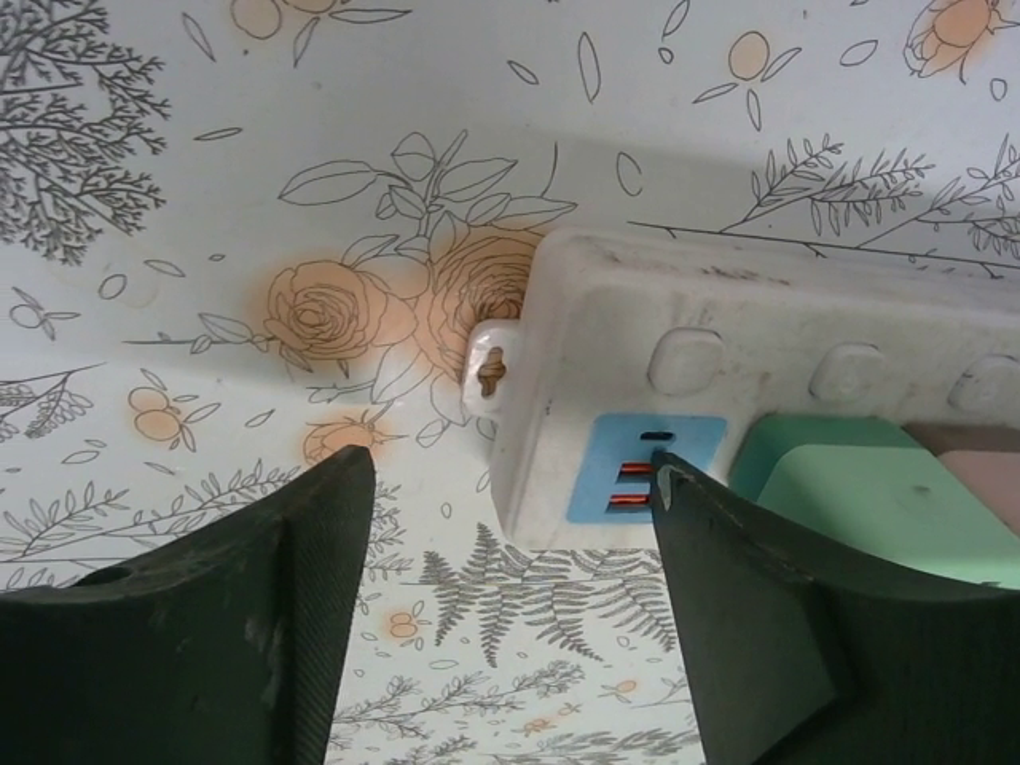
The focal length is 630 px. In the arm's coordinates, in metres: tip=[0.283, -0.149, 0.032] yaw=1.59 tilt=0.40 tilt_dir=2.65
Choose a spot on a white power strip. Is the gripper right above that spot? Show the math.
White power strip: pixel (643, 343)
Spot straight below the gripper: (509, 462)
Error right in the image ≈ 0.028 m
Error up in the image ≈ 0.032 m
Image right, in the arm's axes = (cos(yaw), sin(yaw)) = (cos(1.59), sin(1.59)) = (-0.019, 1.000)
Image up, in the arm's axes = (-sin(yaw), cos(yaw)) = (-1.000, -0.019)
Move = error right * image right + error up * image up = 0.028 * (-0.019, 1.000) + 0.032 * (-1.000, -0.019) = (-0.033, 0.027) m
New position = tip + move = (0.283, -0.149) + (-0.033, 0.027) = (0.250, -0.122) m
Length of the move = sqrt((-0.033)^2 + 0.027^2) = 0.043 m
Lined up (within 0.02 m)? 0.043 >= 0.02, so no
